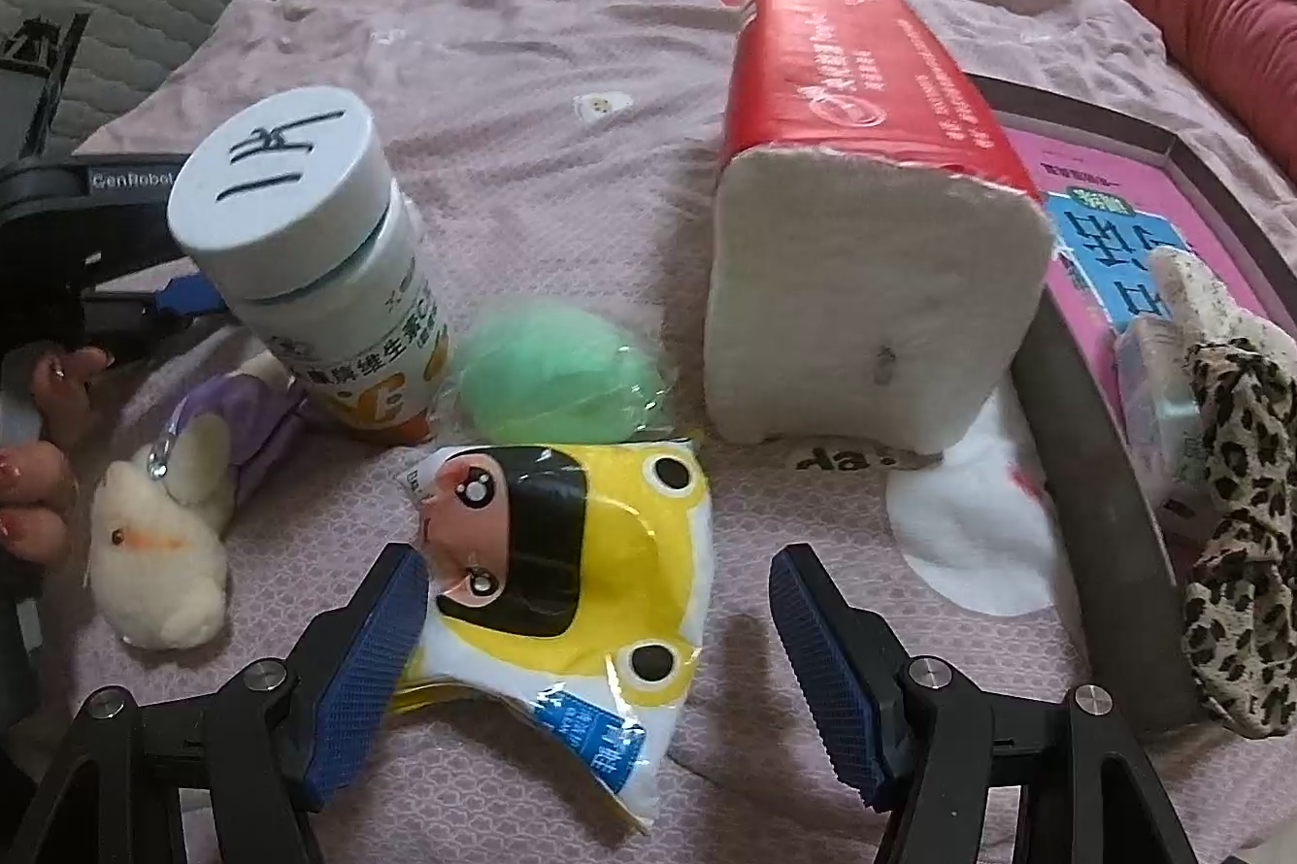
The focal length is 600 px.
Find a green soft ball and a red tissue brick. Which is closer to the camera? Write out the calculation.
Green soft ball: at (560, 375), depth ≈ 13.5 cm
Red tissue brick: at (857, 196), depth ≈ 10.0 cm
Depths: 10.0 < 13.5
Closer to the camera: red tissue brick
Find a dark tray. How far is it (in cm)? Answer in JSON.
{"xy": [1089, 430], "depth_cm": 12.2}
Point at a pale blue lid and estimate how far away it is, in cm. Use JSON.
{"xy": [314, 236], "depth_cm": 9.7}
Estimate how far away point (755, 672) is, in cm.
12.0
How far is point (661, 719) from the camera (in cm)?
9.9
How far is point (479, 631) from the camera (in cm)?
11.3
